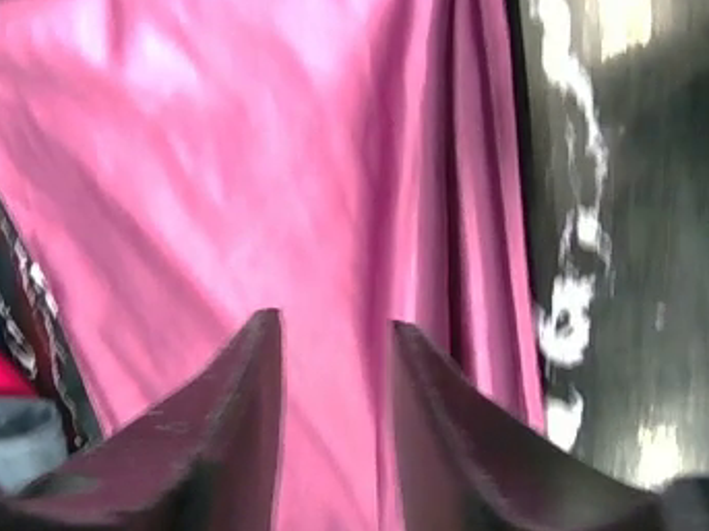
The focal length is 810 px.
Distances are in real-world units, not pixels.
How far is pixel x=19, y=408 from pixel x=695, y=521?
about 45.5 centimeters
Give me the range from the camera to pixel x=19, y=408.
about 43.8 centimeters
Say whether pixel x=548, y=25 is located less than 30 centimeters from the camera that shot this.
yes
